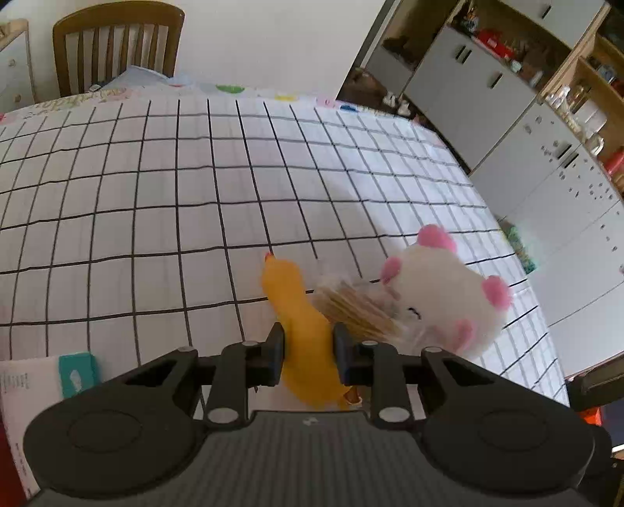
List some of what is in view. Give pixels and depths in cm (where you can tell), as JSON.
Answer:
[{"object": "chair", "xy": [118, 14]}, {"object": "white plush", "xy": [445, 296], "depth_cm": 18.8}, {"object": "checked worktop", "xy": [156, 187], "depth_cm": 23.5}, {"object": "clear bag", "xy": [359, 308]}, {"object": "yellow duck", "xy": [300, 312], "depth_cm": 15.5}]

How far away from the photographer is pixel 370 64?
2454 mm

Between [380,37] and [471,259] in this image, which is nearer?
[471,259]

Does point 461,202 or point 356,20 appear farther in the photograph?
point 356,20

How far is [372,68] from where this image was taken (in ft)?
8.057

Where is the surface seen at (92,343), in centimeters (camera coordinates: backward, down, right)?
(-15.5, 5.8, -15.0)

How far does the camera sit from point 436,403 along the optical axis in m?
0.068

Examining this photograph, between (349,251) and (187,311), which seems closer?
(187,311)

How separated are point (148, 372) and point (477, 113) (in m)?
2.301

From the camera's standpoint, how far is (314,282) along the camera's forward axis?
0.243 m

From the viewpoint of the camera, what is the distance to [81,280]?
172 millimetres

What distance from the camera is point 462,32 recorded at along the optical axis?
1510 mm

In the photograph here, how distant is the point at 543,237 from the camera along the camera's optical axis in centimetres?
142.9

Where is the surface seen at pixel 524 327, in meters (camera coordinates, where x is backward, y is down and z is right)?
(-0.317, 0.093, 0.299)

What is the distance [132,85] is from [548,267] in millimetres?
2257

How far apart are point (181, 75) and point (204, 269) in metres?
0.992

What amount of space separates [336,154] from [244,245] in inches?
7.18

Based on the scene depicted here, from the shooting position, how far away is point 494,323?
0.177 meters
